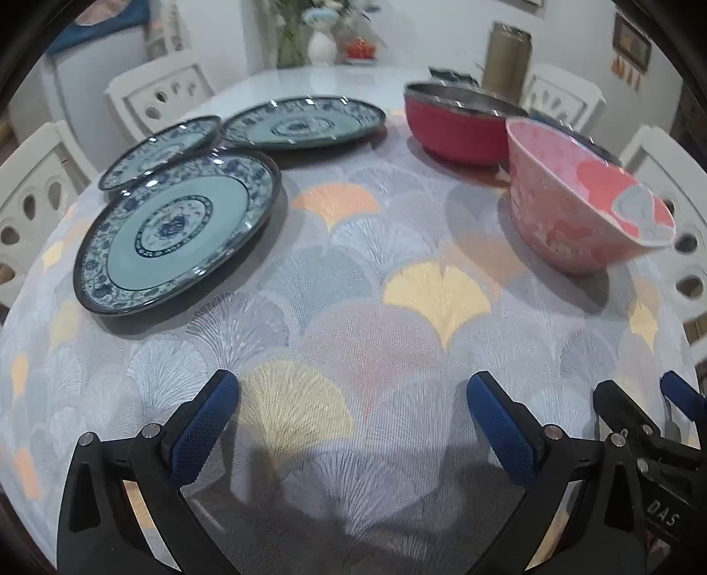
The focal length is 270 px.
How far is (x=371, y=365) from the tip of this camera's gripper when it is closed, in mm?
25

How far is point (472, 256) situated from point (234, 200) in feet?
0.541

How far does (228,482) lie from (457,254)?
0.516 ft

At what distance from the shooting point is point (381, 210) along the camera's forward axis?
0.549 ft

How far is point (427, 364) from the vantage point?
4.24 inches

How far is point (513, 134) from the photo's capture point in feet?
0.464

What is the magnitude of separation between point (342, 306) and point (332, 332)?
1.4 centimetres

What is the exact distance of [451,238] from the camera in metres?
0.153

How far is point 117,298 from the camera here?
0.417ft

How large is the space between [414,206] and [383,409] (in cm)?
13.0

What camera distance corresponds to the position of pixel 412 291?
130 millimetres

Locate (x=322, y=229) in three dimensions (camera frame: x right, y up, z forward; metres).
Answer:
(-0.017, 0.039, 0.156)

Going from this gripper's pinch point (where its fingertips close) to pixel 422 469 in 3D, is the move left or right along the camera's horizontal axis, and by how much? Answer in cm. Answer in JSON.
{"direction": "right", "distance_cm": 2.6}

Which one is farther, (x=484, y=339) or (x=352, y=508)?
(x=484, y=339)

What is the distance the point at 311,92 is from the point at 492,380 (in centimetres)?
58.2

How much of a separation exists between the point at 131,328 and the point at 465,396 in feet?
0.568

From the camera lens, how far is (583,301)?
0.410 feet

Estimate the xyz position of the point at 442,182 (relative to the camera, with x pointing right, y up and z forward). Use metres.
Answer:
(0.073, 0.089, 0.192)

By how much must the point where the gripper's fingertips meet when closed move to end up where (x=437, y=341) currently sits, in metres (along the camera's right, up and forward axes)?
(0.038, 0.015, -0.017)

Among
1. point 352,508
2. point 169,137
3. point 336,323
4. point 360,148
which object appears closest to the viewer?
point 352,508

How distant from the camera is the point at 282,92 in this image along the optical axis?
46.3cm

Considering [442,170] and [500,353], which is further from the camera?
[442,170]

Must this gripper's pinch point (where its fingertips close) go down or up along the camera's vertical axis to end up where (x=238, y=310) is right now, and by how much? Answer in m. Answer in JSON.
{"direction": "up", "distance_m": 0.028}

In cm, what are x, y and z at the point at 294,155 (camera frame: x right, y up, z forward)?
(-5.0, 12.7, 21.8)

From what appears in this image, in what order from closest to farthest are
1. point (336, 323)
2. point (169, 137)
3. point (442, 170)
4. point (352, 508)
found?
point (352, 508) < point (336, 323) < point (442, 170) < point (169, 137)

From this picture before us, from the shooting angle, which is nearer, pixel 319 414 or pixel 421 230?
pixel 319 414

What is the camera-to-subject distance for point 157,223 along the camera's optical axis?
0.167 metres
